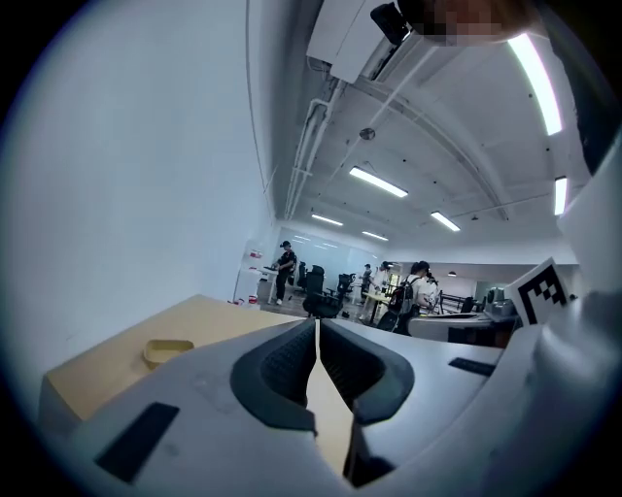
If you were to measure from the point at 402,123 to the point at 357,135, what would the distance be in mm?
810

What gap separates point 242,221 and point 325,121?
4.795 ft

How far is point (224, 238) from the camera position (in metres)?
1.183

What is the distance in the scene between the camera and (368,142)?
224.7 cm

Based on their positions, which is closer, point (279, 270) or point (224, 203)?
point (224, 203)

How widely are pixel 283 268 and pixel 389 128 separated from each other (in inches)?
140.28

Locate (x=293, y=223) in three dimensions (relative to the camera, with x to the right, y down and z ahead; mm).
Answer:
(-632, -822, 4802)

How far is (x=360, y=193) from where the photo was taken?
4.171 m

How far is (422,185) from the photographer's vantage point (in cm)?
287.8

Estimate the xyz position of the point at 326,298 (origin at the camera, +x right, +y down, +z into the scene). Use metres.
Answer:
(0.258, 0.927, 2.614)

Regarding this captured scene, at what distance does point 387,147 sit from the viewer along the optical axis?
7.268 ft

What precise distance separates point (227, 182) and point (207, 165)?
0.317 metres

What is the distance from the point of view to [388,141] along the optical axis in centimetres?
207.2

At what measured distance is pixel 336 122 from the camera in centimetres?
200.2

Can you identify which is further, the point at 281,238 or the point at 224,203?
the point at 281,238

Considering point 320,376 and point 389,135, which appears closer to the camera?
point 320,376

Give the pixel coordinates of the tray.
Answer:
[167, 350]

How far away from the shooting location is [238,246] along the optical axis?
5.453ft
